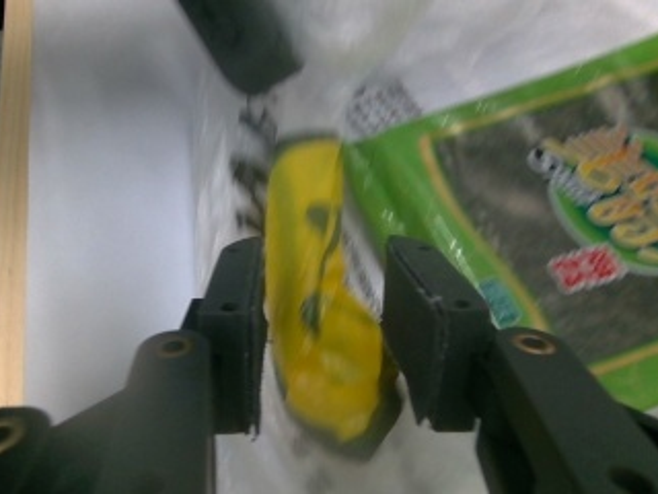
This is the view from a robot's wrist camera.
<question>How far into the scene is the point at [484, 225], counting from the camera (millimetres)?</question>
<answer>Approximately 145 millimetres.</answer>
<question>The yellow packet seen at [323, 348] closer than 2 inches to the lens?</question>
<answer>No.</answer>
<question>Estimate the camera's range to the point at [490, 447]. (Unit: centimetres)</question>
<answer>I'd estimate 7.3 centimetres.</answer>
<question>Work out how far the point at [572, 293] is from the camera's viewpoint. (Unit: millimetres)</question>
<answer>135 millimetres.</answer>
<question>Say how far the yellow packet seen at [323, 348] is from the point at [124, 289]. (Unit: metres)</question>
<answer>0.086 metres or so.</answer>
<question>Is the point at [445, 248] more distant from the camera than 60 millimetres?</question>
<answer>Yes.</answer>
